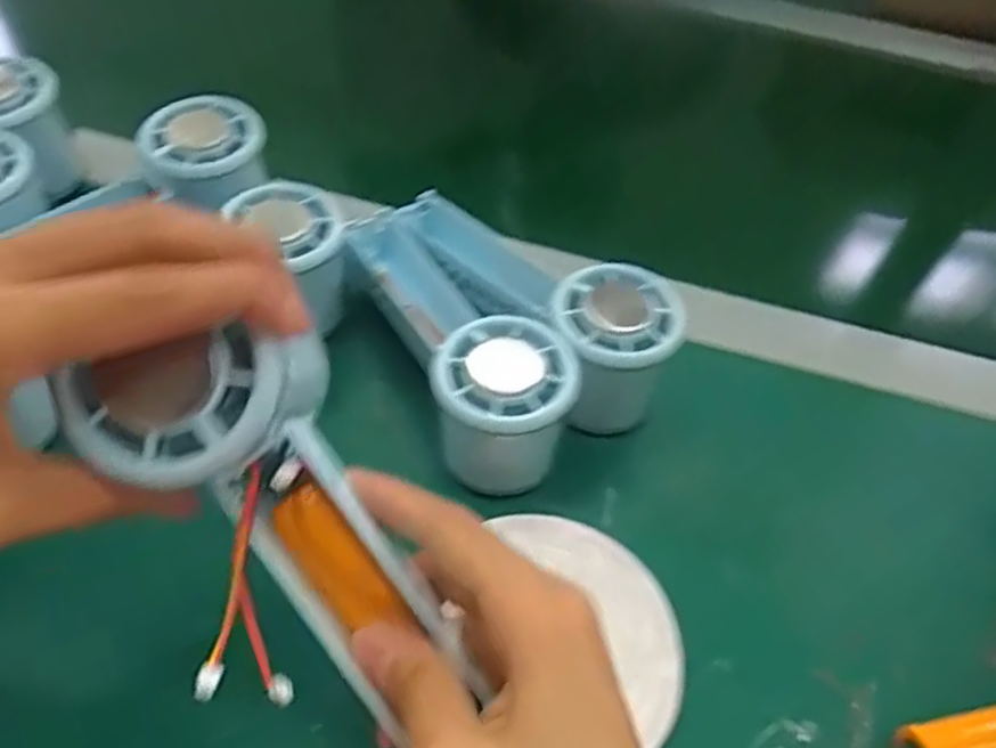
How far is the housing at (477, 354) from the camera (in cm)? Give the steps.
Endpoints: (391, 212), (517, 494)
Physical size ≈ 14.2 cm
Size in the image = √((517 - 391)² + (494 - 212)²) = 309 px
Focal length ≈ 810 px
Distance = focal length · physical size / size in the image = 810 · 14.2 / 309 = 37.2 cm
